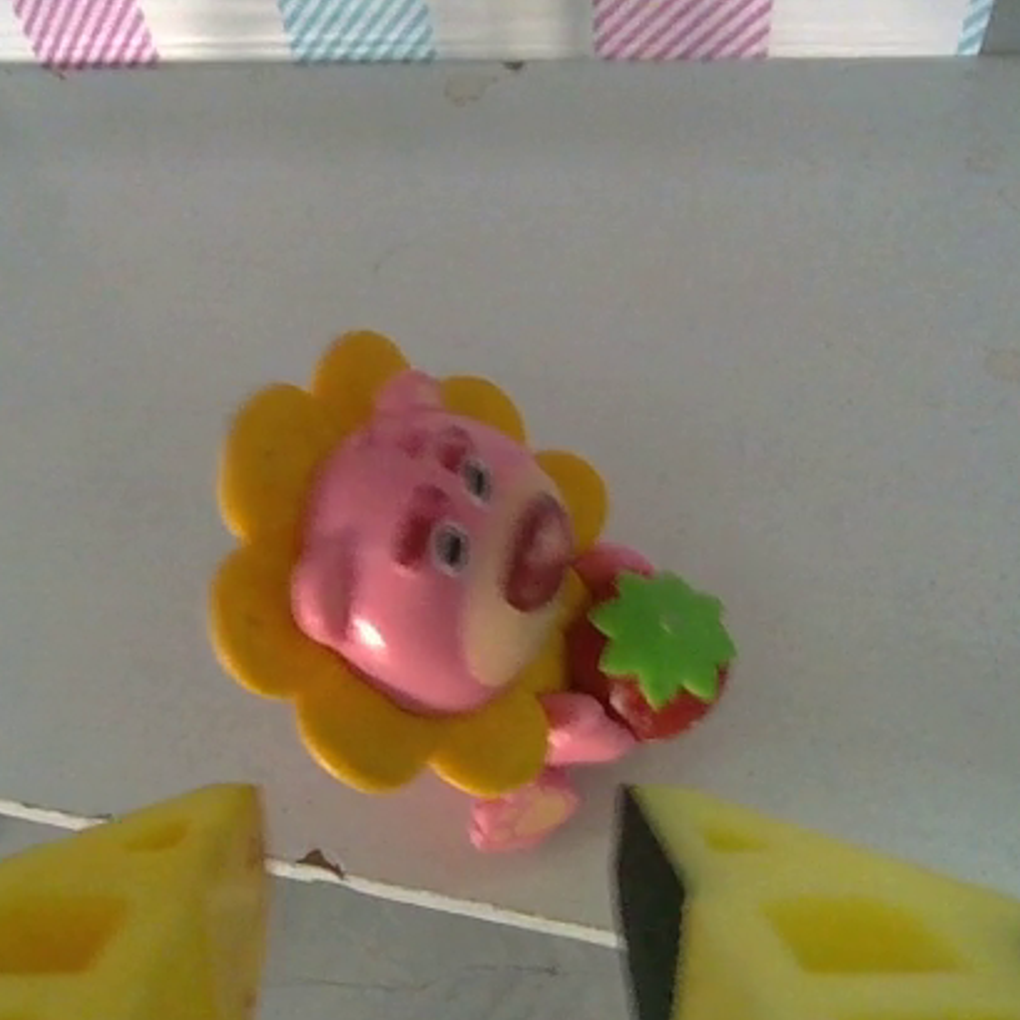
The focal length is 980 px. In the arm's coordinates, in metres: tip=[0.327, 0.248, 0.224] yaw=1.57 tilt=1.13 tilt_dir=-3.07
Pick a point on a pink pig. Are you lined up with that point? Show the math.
Pink pig: pixel (436, 538)
Going straight down, the gripper lands at: (499, 952)
Offset right in the picture ≈ 0.001 m
Offset up in the picture ≈ 0.029 m
Picture right, in the arm's axes = (cos(yaw), sin(yaw)) = (cos(1.57), sin(1.57)) = (0.001, 1.000)
Picture up, in the arm's axes = (-sin(yaw), cos(yaw)) = (-1.000, 0.001)
Move = offset right * picture right + offset up * picture up = 0.001 * (0.001, 1.000) + 0.029 * (-1.000, 0.001) = (-0.029, 0.001) m
Goal = tip + move = (0.327, 0.248) + (-0.029, 0.001) = (0.298, 0.249) m
Length of the move = sqrt((-0.029)^2 + 0.001^2) = 0.029 m
Lined up (within 0.02 m)? 0.029 >= 0.02, so no
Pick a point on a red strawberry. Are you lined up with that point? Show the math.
Red strawberry: pixel (675, 653)
Going straight down, the gripper lands at: (499, 952)
Offset right in the picture ≈ 0.027 m
Offset up in the picture ≈ 0.027 m
Picture right, in the arm's axes = (cos(yaw), sin(yaw)) = (cos(1.57), sin(1.57)) = (0.001, 1.000)
Picture up, in the arm's axes = (-sin(yaw), cos(yaw)) = (-1.000, 0.001)
Move = offset right * picture right + offset up * picture up = 0.027 * (0.001, 1.000) + 0.027 * (-1.000, 0.001) = (-0.027, 0.027) m
Goal = tip + move = (0.327, 0.248) + (-0.027, 0.027) = (0.300, 0.275) m
Length of the move = sqrt((-0.027)^2 + 0.027^2) = 0.038 m
Lined up (within 0.02 m)? 0.038 >= 0.02, so no
